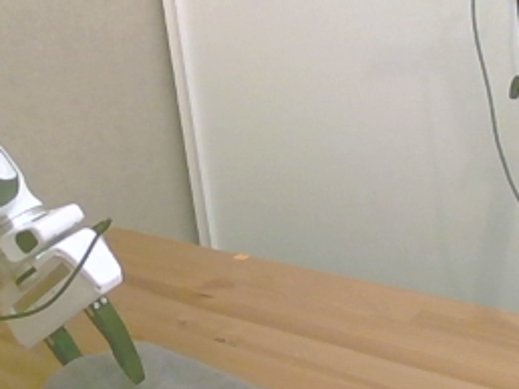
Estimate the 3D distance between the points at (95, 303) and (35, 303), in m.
0.09
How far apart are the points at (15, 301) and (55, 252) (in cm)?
13.4
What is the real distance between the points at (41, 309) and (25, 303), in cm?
3.0
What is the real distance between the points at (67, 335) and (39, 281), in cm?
8.3
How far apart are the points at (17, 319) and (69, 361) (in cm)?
8.2
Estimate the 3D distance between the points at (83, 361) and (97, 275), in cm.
15.5
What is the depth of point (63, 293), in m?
0.87
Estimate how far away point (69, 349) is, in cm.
92.2
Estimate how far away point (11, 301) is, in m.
0.93
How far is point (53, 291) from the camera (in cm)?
87.7
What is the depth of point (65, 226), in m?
0.85
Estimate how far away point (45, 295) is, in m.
0.89
